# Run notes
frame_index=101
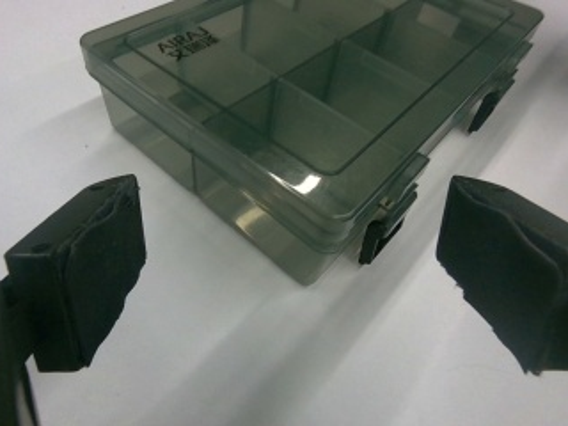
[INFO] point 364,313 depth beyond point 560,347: 3.1 inches.
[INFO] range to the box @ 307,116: 5.8 inches.
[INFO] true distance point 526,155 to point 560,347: 7.3 inches.
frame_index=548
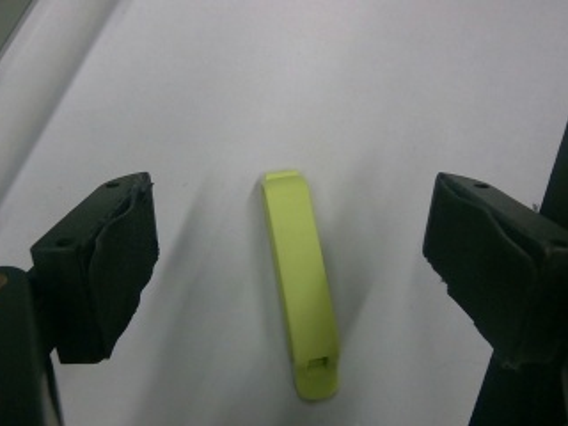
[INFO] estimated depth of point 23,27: 4.6 inches.
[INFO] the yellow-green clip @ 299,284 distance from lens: 4.3 inches.
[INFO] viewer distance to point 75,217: 2.7 inches.
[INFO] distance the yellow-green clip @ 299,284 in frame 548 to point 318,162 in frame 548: 1.6 inches.
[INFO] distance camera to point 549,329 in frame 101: 2.7 inches.
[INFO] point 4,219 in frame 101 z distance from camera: 5.9 inches.
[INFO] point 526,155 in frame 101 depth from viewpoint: 8.8 inches.
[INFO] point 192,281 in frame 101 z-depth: 5.8 inches.
